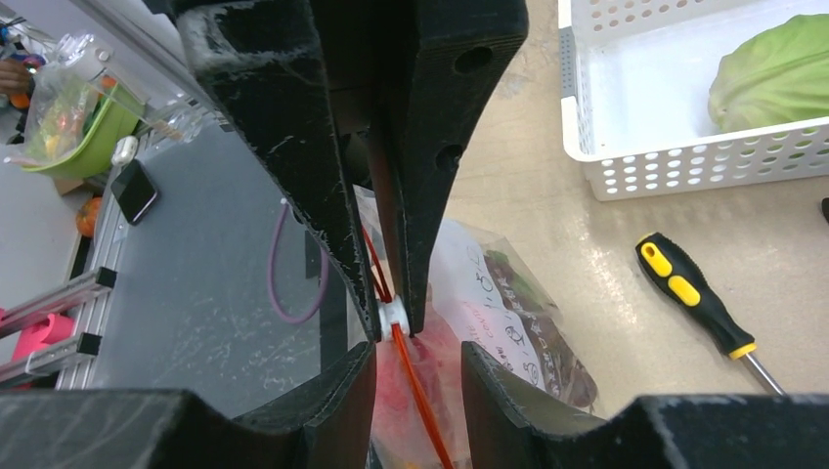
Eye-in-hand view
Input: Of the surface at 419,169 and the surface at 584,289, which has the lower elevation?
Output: The surface at 584,289 is lower.
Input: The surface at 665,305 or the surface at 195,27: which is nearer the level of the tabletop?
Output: The surface at 665,305 is lower.
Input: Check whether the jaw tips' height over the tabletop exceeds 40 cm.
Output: No
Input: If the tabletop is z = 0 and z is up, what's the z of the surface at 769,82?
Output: It's 8.1 cm up.
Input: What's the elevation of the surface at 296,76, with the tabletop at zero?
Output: It's 32.4 cm up.
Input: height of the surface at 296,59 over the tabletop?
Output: It's 32.6 cm up.
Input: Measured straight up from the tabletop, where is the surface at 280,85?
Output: It's 32.3 cm up.
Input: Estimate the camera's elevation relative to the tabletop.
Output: The camera is at 36.1 cm.
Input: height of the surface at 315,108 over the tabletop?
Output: It's 31.4 cm up.
